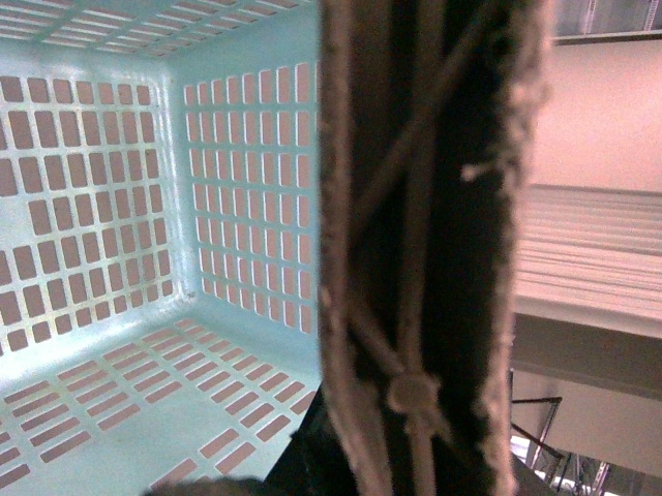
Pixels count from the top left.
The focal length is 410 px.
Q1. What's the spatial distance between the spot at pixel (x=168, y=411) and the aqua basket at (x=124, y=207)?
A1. 14.8 centimeters.

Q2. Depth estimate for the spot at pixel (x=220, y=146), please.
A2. 29.2 centimeters.

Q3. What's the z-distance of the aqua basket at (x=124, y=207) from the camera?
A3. 29.9 centimeters.

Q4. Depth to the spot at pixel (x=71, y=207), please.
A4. 27.4 centimeters.

